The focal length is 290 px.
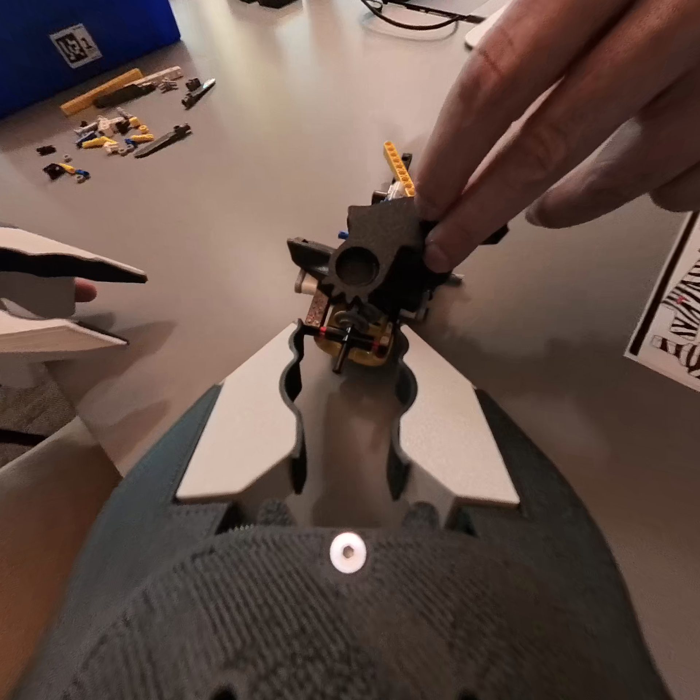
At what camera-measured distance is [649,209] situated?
0.705 feet

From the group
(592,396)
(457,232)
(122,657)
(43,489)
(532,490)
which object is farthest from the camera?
(43,489)

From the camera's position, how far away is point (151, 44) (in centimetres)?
39.8

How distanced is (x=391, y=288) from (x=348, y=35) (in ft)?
1.488

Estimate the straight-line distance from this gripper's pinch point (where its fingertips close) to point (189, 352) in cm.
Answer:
11.4

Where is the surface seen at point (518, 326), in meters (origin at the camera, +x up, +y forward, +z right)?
(0.015, 0.183, 0.105)

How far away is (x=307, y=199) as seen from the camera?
249 mm

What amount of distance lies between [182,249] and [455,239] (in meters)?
0.214

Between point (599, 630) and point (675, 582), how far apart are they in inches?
5.44

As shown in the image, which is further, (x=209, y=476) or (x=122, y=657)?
(x=209, y=476)

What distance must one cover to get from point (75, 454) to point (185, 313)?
0.516 ft

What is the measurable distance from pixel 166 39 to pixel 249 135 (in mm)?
279

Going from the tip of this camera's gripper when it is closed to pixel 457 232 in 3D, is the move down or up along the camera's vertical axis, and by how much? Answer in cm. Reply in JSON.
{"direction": "up", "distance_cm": 3.0}

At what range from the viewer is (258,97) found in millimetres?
331

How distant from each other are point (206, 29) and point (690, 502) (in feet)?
2.328

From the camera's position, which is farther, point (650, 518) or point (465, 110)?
point (650, 518)

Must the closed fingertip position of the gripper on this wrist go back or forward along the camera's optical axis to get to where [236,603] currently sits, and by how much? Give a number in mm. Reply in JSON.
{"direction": "back", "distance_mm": 108}

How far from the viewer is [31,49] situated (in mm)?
332

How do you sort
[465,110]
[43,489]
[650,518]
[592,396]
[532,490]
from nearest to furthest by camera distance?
[532,490], [465,110], [650,518], [592,396], [43,489]

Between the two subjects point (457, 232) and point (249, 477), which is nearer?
point (249, 477)

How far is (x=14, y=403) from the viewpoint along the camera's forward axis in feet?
3.207

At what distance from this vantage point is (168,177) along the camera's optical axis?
277 mm

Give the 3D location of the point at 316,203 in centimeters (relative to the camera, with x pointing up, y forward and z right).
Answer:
(12.2, 24.6, -2.8)

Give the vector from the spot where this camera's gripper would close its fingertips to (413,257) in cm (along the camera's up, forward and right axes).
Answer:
(2.6, -2.5, 2.7)

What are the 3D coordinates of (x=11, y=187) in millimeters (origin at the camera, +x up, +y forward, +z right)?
(160, 289, -333)

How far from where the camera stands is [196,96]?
33.2 cm

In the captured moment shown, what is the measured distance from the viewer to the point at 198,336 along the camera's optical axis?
7.74 inches
